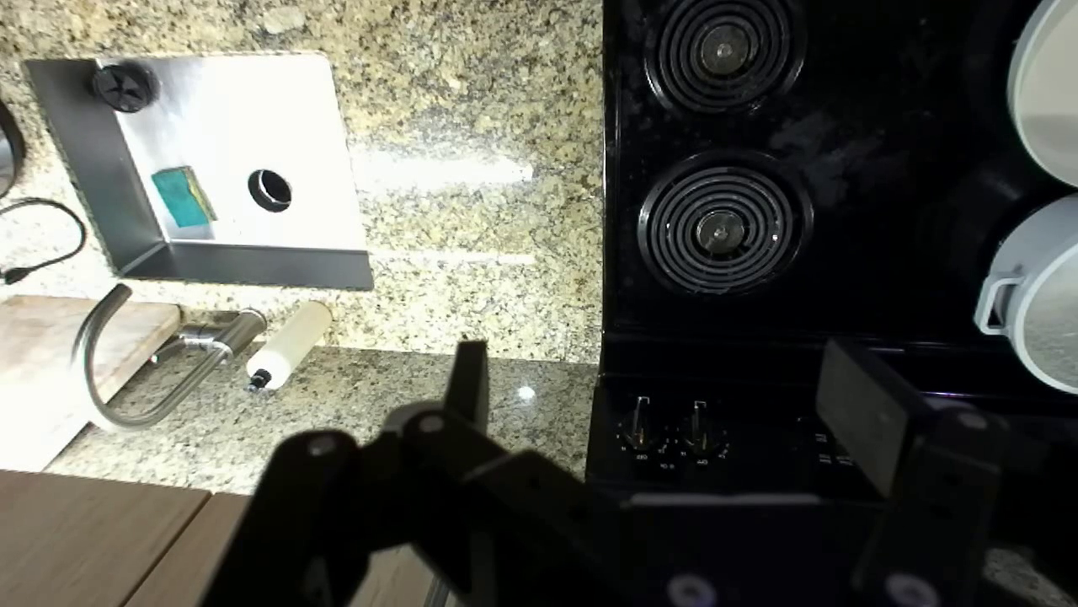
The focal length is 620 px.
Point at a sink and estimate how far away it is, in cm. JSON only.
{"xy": [243, 151], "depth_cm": 94.5}
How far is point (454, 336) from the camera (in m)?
1.034
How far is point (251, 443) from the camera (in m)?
0.898
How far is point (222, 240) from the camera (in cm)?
104.8
